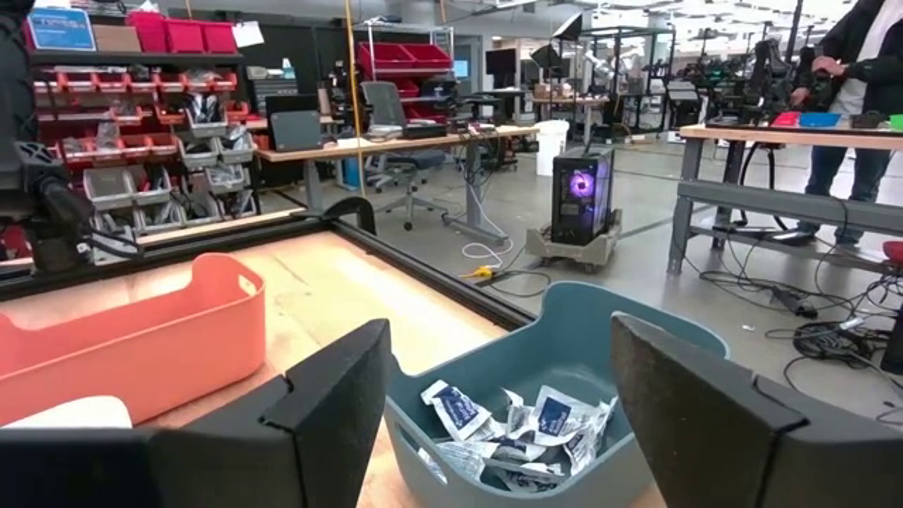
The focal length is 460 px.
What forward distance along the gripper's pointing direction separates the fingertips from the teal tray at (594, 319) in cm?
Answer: 23.0
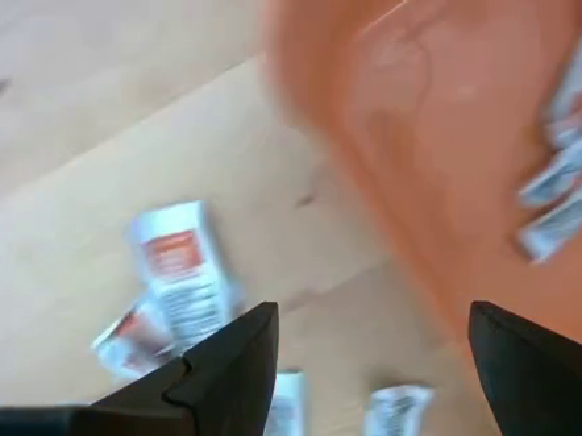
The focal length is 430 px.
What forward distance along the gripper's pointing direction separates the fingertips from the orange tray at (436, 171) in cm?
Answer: 7.4
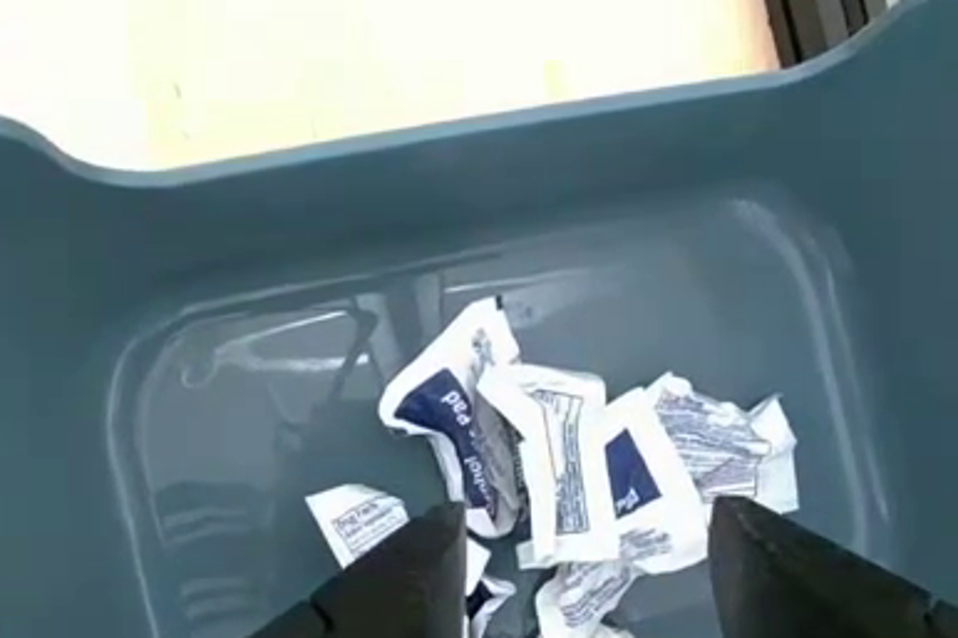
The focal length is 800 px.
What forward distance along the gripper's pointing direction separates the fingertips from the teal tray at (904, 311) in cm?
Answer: 8.1
